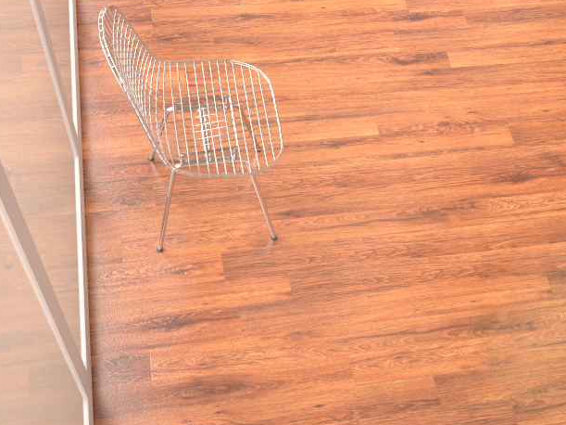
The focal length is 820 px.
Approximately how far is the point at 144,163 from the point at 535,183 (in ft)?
5.36

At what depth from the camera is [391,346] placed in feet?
9.72

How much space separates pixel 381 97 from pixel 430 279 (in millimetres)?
950

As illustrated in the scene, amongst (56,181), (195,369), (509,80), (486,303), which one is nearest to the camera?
(56,181)

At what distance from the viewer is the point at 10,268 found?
6.03ft

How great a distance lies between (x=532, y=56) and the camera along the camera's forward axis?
12.7ft

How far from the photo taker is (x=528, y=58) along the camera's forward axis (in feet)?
12.7

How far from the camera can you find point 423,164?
11.4 feet

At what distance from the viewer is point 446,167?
347 centimetres

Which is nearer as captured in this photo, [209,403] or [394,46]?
[209,403]

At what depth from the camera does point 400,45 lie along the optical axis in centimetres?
388

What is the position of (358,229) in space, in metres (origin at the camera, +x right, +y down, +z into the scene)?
(0.30, 0.07, 3.26)

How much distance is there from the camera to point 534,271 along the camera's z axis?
3176 millimetres

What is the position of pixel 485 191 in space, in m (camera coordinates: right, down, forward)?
(0.85, -0.09, 3.40)

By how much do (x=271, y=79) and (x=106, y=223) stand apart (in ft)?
3.35

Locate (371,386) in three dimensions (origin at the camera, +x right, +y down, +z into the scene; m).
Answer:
(0.31, 0.62, 2.87)

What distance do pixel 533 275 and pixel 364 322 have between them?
2.35ft

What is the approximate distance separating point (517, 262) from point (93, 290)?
5.38 ft

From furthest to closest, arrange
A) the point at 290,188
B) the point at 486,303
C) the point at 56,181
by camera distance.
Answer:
the point at 290,188, the point at 486,303, the point at 56,181

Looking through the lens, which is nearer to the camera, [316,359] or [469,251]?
[316,359]

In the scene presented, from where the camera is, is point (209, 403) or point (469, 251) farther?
point (469, 251)

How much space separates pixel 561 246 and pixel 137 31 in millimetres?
2111

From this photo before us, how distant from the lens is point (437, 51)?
387cm
